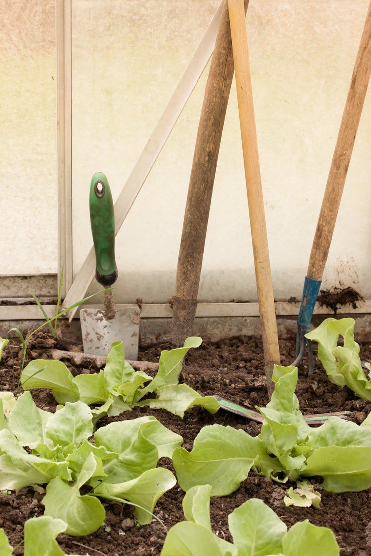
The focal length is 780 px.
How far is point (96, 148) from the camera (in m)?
1.017
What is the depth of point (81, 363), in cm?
91.9
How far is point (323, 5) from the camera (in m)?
1.031
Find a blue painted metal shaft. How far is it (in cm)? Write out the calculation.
Location: (308, 303)
Edges: (302, 331), (313, 278)
Size in the image = √((313 − 302)² + (331 − 278)²) = 54 px
True size ≈ 6.7 cm
Depth = focal length × true size ÷ size in the image = 780 × 6.7 ÷ 54 = 96.8 cm
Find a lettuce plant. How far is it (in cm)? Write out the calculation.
Location: (120, 383)
Edges: (21, 380), (215, 400)
Size in the image = √((215 − 21)² + (400 − 380)²) = 195 px
True size ≈ 20.9 cm
Depth = focal length × true size ÷ size in the image = 780 × 20.9 ÷ 195 = 83.6 cm
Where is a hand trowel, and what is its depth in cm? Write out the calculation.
Location: (107, 277)
Edges: (98, 172), (107, 354)
Size in the image = √((107 − 98)² + (354 − 172)²) = 182 px
True size ≈ 22.9 cm
Depth = focal length × true size ÷ size in the image = 780 × 22.9 ÷ 182 = 98.1 cm
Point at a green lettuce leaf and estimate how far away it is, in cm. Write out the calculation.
Location: (285, 422)
Edges: (280, 366), (292, 477)
Size in the image = √((292 − 280)² + (477 − 366)²) = 112 px
True size ≈ 10.5 cm
Depth = focal length × true size ÷ size in the image = 780 × 10.5 ÷ 112 = 73.1 cm
